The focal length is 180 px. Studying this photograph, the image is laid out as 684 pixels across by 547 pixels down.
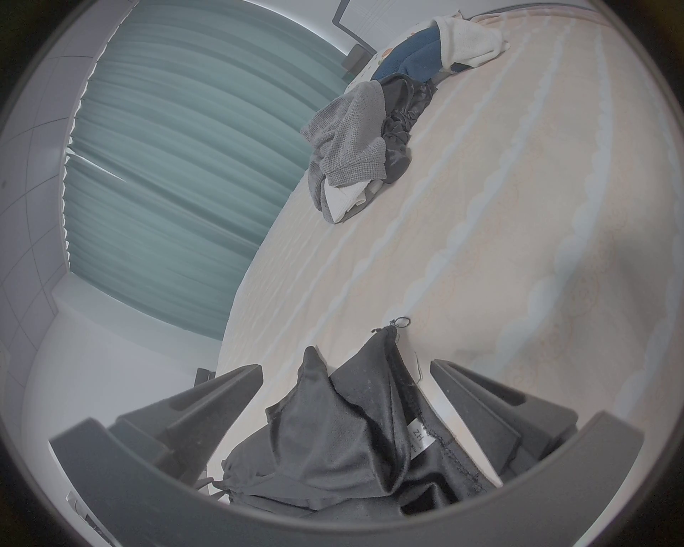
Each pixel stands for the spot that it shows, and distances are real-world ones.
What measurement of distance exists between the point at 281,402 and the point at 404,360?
0.186 m

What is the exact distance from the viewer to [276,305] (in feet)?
1.373

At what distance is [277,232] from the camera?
0.872m

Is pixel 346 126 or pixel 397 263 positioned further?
pixel 346 126

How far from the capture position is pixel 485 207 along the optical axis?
0.116 meters

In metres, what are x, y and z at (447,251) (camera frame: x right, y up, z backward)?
(0.084, 0.018, -0.134)

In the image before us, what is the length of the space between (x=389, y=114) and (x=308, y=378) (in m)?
0.406

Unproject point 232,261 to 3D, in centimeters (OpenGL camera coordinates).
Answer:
(-105.9, 12.0, -162.8)

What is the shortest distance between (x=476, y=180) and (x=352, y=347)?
19.2cm

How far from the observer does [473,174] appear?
0.132 meters

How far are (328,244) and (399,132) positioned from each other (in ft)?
0.701

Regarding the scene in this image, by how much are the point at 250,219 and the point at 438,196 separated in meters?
1.600

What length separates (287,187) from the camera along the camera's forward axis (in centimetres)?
136.4

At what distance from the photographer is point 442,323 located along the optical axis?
117 mm

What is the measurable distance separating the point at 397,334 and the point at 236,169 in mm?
1591

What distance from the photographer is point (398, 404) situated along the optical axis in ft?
0.358

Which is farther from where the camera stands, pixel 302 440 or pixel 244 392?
pixel 302 440

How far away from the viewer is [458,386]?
6.3 centimetres

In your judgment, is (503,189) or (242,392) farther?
(503,189)

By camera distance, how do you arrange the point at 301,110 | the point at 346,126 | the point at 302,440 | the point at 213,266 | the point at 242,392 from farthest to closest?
the point at 213,266 > the point at 301,110 > the point at 346,126 > the point at 302,440 > the point at 242,392

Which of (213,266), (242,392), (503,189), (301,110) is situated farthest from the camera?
(213,266)

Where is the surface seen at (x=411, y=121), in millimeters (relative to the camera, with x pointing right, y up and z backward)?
(119, 259, -246)

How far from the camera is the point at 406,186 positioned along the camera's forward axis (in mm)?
205
